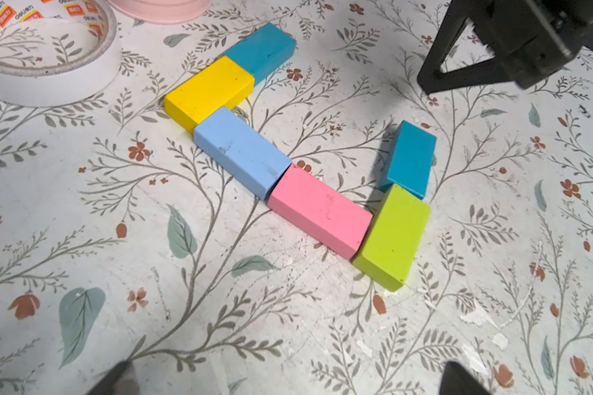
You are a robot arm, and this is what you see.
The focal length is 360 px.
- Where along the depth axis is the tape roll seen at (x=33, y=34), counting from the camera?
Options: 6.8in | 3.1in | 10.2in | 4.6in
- 10.2in
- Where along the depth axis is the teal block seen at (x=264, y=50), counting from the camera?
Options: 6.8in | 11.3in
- 11.3in
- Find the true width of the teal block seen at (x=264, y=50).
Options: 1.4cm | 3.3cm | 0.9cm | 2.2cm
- 3.3cm
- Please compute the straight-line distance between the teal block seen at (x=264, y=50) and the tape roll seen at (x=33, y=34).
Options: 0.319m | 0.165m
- 0.165m
